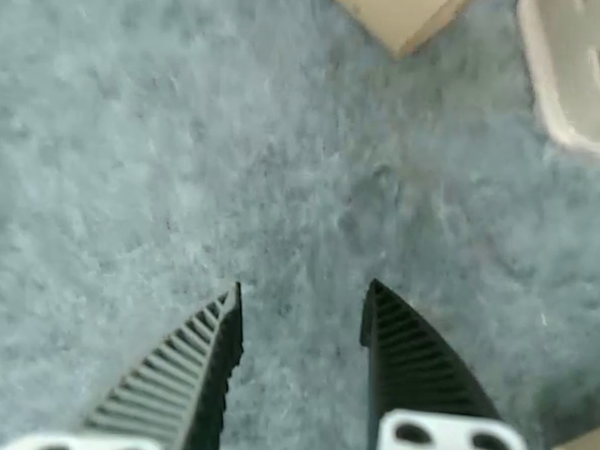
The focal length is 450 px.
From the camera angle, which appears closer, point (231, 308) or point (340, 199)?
point (231, 308)

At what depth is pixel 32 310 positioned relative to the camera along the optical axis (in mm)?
155

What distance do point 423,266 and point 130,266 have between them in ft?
0.33

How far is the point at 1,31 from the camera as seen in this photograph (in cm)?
16.5

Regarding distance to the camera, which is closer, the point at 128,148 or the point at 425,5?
the point at 425,5

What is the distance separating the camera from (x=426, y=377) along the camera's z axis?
0.300 feet

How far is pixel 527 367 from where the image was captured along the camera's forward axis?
0.486 ft

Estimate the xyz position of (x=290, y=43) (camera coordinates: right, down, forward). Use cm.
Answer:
(-0.3, -6.3, 15.9)

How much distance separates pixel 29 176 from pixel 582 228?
0.19m

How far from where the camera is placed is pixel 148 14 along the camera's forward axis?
0.16 metres

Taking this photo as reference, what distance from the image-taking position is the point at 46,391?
15.3cm

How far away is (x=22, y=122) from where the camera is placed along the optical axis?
0.526 feet

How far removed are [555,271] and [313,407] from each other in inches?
3.59

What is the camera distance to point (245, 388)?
0.491 ft

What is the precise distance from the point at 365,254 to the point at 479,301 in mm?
40

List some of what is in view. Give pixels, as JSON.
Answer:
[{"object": "basket", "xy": [575, 74]}, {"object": "cup", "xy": [404, 11]}]

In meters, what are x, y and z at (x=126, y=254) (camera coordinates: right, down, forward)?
(-0.060, 0.010, 0.155)
